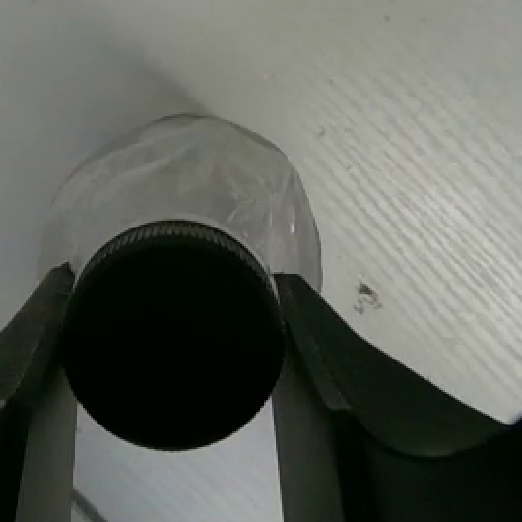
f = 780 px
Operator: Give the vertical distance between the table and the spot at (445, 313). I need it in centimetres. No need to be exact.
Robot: 0 centimeters
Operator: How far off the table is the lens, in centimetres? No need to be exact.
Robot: 25 centimeters
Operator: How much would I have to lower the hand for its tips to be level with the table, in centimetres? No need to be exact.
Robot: 10 centimeters
